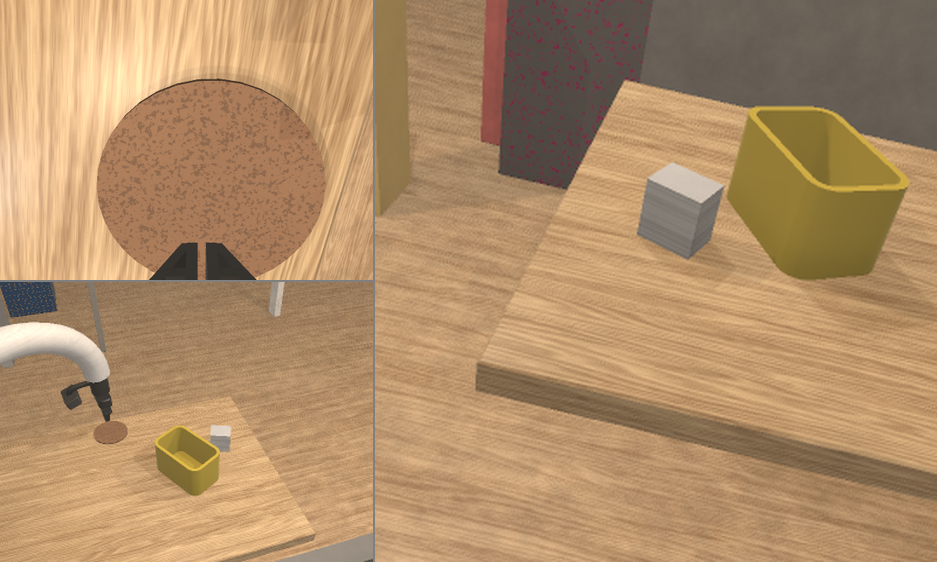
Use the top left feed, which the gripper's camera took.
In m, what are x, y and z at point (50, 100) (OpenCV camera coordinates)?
(-0.053, -0.016, 0.148)

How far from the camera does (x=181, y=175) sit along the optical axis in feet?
0.50

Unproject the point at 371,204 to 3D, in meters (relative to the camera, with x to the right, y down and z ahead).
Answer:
(0.498, 0.172, 0.987)

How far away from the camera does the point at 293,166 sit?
149mm

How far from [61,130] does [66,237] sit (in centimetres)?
5.0

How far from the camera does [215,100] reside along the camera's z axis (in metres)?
0.14

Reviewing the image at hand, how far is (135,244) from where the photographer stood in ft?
0.54

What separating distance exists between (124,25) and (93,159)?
5.5 centimetres

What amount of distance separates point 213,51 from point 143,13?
0.03m

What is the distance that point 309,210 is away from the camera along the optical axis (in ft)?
0.51

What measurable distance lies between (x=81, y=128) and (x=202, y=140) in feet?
0.16

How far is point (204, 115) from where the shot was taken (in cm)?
14.3

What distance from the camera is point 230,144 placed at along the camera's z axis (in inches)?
5.79

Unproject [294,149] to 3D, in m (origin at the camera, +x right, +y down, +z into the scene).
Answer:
(0.043, 0.004, 0.147)

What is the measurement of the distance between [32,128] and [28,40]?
35mm

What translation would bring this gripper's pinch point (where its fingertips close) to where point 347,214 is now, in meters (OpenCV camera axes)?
(0.431, 0.167, 0.891)

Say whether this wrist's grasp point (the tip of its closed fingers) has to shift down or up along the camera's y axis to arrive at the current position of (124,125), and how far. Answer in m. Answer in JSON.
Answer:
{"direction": "up", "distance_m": 0.041}

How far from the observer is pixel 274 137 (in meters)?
0.14

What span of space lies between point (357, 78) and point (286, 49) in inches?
1.18

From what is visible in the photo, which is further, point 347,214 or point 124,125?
point 347,214

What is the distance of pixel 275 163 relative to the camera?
0.489 feet
